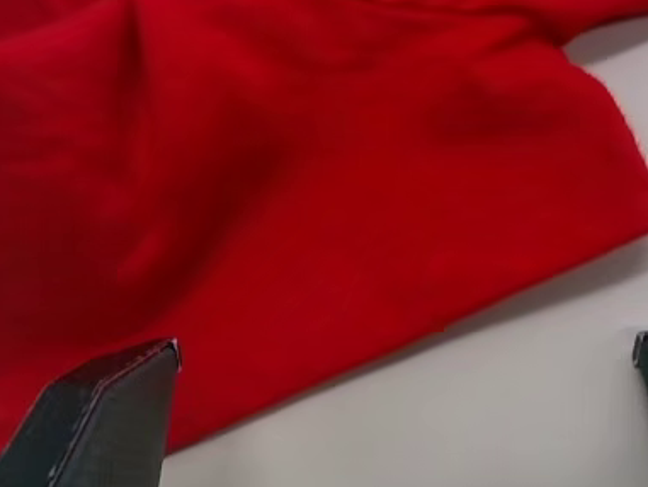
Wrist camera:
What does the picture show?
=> A piece of red fabric lies on a pale, plain surface, with dark gripper fingers at the lower left and right edges.
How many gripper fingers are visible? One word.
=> Two
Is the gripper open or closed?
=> It's open.
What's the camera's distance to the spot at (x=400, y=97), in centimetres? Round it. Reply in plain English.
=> Approximately 12 cm.
